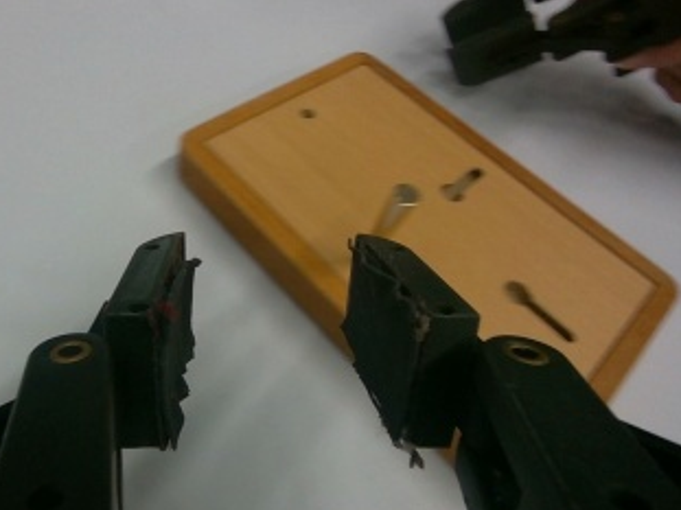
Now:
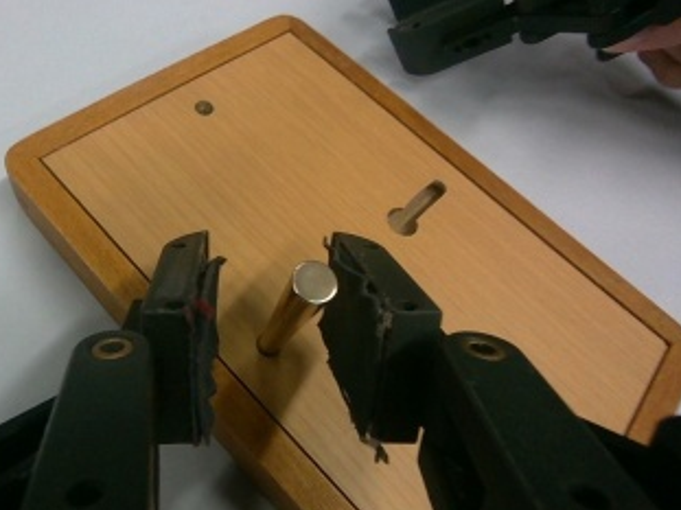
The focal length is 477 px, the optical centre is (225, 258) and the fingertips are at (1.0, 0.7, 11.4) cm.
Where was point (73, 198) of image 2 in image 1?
[230, 168]
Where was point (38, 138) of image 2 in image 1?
[198, 129]
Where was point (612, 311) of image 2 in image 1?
[611, 262]
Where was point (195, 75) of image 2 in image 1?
[300, 91]
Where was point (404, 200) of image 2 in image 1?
[452, 179]
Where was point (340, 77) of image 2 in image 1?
[402, 96]
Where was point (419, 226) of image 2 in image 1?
[464, 196]
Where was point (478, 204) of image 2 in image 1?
[508, 185]
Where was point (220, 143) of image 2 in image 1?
[321, 137]
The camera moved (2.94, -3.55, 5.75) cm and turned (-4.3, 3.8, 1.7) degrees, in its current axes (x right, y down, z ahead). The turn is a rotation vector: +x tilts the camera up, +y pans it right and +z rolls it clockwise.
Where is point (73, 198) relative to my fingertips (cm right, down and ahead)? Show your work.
In image 1: (230, 168)
Lens distortion: small
Without the rotation = (230, 168) rotated by (4.3, -3.8, -1.7) degrees = (195, 130)
Shift in x = 195 − 73 = 122 px
Pixels from centre = 195 − 225 = -30 px
Depth = (focal length × move right − pixels from centre × move ahead) ÷ shift = (477 × 2.94 − (-30) × 5.75) ÷ 122 = (1402.38 − (-172.5)) ÷ 122 = 1574.88 ÷ 122 = 12.9 cm
Right of the camera = (x − centre x) × depth ÷ focal length = (73 − 225) × 12.9 ÷ 477 = -4.1 cm
Down from the camera = (y − centre y) × depth ÷ focal length = (198 − 258) × 12.9 ÷ 477 = -1.6 cm
Offset = (right, down, depth) − fingertips = (-4.1, -1.6, 12.9) − (1.0, 0.7, 11.4) = (-5.1, -2.3, 1.5) cm
If I closed now, would that point be between the fingertips? no
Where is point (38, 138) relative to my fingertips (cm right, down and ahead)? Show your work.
In image 1: (198, 129)
Lens distortion: small
Without the rotation = (198, 129) rotated by (4.3, -3.8, -1.7) degrees = (161, 90)
Shift in x = 161 − 38 = 123 px
Pixels from centre = 161 − 225 = -64 px
Depth = (focal length × move right − pixels from centre × move ahead) ÷ shift = (477 × 2.94 − (-64) × 5.75) ÷ 123 = (1402.38 − (-368)) ÷ 123 = 1770.38 ÷ 123 = 14.4 cm
Right of the camera = (x − centre x) × depth ÷ focal length = (38 − 225) × 14.4 ÷ 477 = -5.6 cm
Down from the camera = (y − centre y) × depth ÷ focal length = (138 − 258) × 14.4 ÷ 477 = -3.6 cm
Offset = (right, down, depth) − fingertips = (-5.6, -3.6, 14.4) − (1.0, 0.7, 11.4) = (-6.6, -4.3, 3.0) cm
If I closed now, would that point be between the fingertips? no
